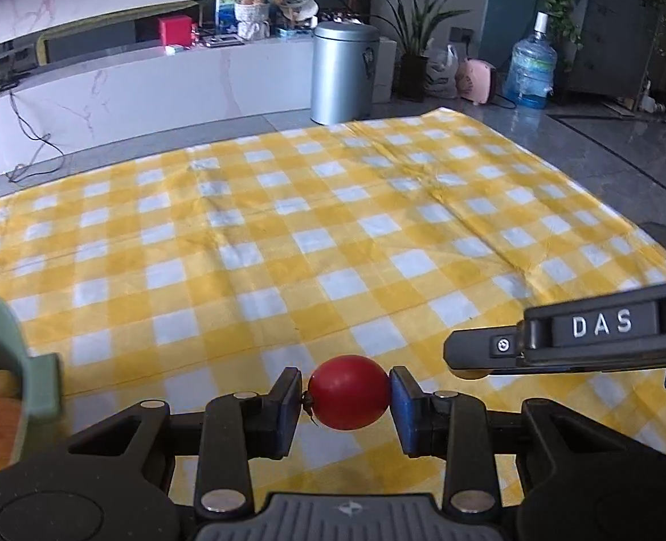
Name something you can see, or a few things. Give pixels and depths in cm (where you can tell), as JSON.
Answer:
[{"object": "metal bin", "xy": [344, 64], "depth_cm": 144.4}, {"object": "red tomato", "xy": [347, 391], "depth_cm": 14.2}, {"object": "green bowl", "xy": [14, 345]}]

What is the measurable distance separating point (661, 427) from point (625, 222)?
0.300m

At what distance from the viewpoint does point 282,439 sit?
10.5 centimetres

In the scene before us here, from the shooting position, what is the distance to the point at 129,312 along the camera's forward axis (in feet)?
0.923

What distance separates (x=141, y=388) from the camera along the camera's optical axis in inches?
9.22

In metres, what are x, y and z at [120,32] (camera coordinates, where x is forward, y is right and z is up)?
(1.428, -0.906, 1.005)

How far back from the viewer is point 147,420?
8.6 centimetres

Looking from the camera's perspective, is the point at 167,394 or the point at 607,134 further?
the point at 607,134

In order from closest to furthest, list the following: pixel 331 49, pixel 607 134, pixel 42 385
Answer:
pixel 42 385 → pixel 331 49 → pixel 607 134

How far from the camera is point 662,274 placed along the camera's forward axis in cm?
35.5

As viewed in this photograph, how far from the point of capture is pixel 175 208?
381mm

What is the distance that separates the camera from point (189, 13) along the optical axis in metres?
1.501

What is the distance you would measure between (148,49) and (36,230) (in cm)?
147.4

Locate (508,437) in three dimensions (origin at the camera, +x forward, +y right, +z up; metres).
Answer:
(0.089, 0.041, -0.039)

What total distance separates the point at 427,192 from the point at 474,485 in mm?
395

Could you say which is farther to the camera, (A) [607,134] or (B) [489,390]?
(A) [607,134]

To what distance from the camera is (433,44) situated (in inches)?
77.11

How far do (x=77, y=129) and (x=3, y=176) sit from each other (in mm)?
366
